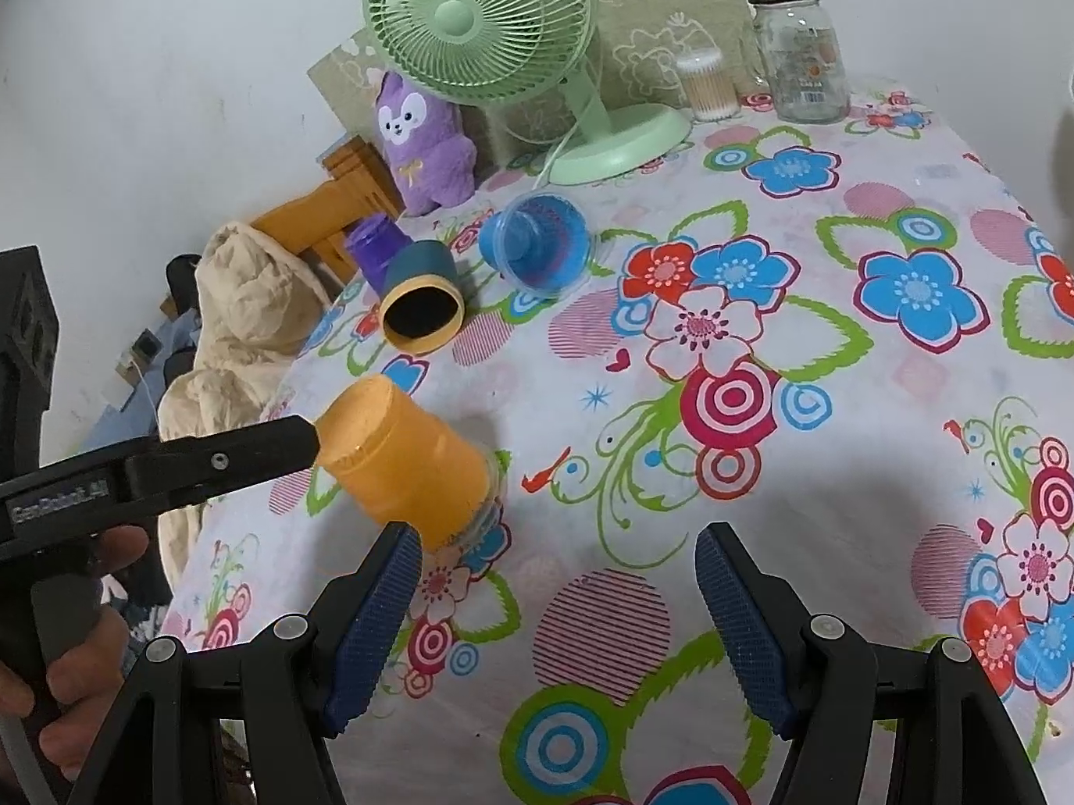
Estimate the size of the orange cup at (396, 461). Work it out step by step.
Physical size ≈ 9.1 cm
Endpoints: (328, 408), (474, 522)
Size in the image = sqrt((474 - 328)^2 + (522 - 408)^2) = 185 px
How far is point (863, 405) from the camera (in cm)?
18.6
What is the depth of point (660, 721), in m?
0.147
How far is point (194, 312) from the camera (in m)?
0.916
